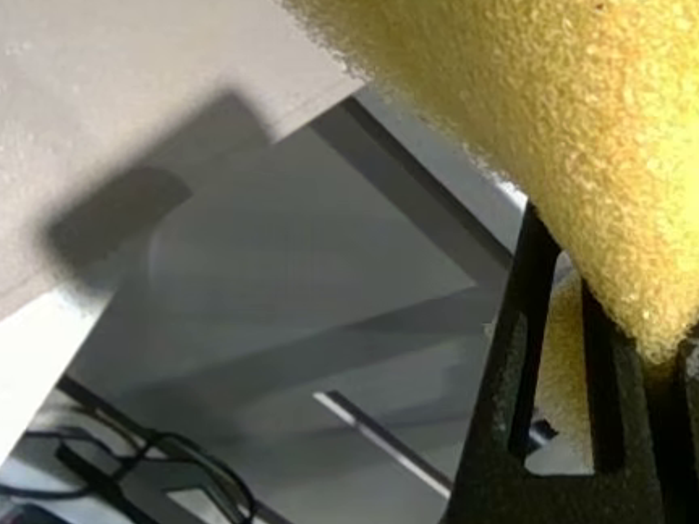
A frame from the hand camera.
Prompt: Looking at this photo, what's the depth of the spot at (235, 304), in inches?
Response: 39.0 in

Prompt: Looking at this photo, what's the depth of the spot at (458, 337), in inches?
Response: 35.2 in

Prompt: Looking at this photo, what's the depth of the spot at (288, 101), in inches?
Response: 23.8 in

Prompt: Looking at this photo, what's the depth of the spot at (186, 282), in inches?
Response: 38.9 in

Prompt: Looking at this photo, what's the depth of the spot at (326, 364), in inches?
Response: 40.1 in

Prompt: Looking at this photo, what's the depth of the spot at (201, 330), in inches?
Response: 41.5 in

